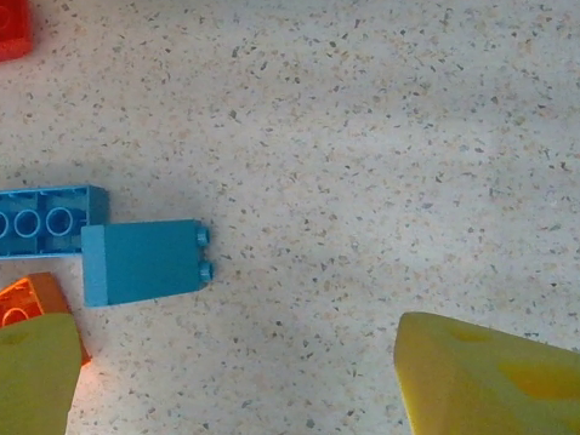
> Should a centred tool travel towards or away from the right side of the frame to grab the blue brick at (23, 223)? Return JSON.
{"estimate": "away from"}
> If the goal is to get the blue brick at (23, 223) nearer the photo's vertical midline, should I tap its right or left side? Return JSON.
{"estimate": "left"}
